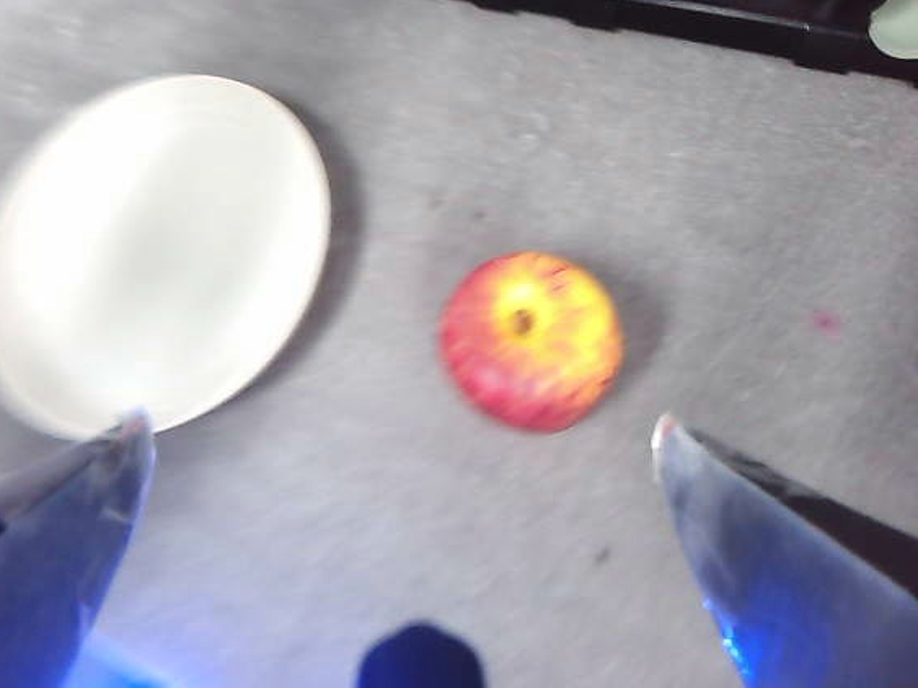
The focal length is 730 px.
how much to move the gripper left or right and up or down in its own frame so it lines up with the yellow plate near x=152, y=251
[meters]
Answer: You'd move 0.142 meters to the left and 0.053 meters down.
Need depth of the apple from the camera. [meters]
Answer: Looks like 0.276 meters.
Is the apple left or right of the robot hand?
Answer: I'd say right.
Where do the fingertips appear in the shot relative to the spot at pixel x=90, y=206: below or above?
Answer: The fingertips appear below the spot at pixel x=90, y=206 in the shot.
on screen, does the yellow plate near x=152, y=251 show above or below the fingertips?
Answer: In the shot, the yellow plate near x=152, y=251 is above the fingertips.
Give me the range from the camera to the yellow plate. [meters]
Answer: The camera is 0.409 meters from the yellow plate.
